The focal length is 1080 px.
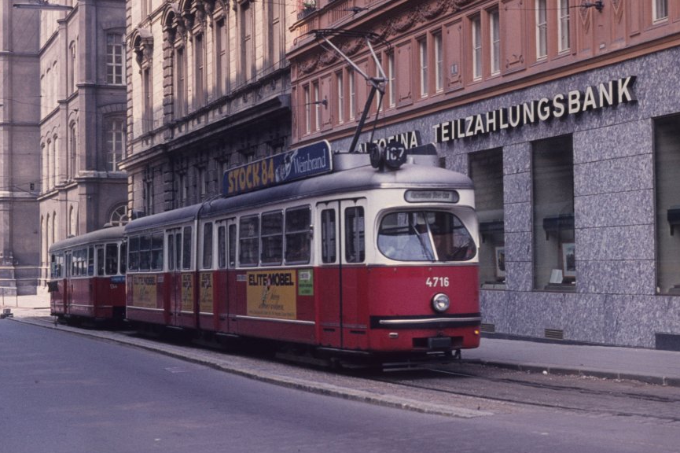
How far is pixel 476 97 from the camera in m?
23.2

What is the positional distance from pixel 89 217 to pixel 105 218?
1120mm

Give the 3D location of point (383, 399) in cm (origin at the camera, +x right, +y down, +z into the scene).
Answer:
(47, 187, 1161)

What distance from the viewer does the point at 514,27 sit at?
22154 mm

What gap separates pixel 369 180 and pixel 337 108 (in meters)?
16.8

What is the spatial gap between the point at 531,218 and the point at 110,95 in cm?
5862

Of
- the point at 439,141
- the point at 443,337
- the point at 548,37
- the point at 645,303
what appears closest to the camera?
the point at 443,337

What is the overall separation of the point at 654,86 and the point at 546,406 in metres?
8.49

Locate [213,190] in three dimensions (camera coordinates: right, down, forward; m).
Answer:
(-5.01, -1.42, 42.72)

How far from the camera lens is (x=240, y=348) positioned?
70.3 ft

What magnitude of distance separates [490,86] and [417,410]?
42.7ft

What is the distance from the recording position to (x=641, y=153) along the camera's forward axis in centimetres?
1806

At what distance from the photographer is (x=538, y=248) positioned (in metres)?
21.7

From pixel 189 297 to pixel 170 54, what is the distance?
29160 millimetres

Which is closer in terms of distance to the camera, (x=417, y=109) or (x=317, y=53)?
(x=417, y=109)

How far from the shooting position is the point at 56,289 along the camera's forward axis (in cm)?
4064

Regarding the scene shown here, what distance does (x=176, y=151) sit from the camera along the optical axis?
47.0m

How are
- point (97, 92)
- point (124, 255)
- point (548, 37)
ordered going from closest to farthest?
point (548, 37)
point (124, 255)
point (97, 92)

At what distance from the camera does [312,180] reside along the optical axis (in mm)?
16092

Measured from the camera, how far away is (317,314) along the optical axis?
15.7m

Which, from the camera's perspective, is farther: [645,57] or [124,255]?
[124,255]

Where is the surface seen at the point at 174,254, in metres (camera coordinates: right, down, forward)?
(-3.67, 0.62, 23.85)
